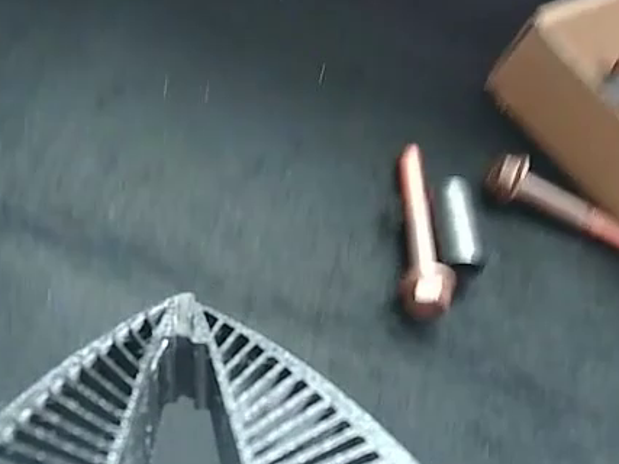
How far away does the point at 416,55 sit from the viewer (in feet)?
0.977

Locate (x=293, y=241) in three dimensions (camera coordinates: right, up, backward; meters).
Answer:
(-0.005, -0.003, -0.215)

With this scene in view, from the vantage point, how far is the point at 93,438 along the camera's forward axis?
0.089 metres

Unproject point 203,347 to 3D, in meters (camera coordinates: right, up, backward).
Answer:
(-0.019, -0.020, -0.116)

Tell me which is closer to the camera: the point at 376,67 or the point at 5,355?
the point at 5,355

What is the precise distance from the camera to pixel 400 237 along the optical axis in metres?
0.236

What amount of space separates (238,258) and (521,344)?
0.105m

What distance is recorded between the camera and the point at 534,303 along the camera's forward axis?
0.249 metres

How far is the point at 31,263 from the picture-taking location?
17.3cm

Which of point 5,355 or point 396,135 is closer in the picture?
point 5,355

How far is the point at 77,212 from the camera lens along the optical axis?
0.186 metres

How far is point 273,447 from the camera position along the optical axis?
90 millimetres

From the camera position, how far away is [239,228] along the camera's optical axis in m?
0.208

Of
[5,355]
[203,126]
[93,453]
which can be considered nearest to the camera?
[93,453]

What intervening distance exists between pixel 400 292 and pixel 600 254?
103 mm

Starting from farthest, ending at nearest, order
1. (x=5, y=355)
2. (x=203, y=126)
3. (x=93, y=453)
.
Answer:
(x=203, y=126) → (x=5, y=355) → (x=93, y=453)

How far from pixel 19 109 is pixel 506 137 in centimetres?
19.8

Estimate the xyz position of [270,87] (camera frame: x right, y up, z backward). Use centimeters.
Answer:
(-1.5, 5.5, -24.8)

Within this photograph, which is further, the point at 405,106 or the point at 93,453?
the point at 405,106

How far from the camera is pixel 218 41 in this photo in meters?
0.249

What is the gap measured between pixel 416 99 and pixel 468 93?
0.030m

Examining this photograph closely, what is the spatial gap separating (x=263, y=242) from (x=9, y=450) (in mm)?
130

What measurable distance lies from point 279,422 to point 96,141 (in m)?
0.136
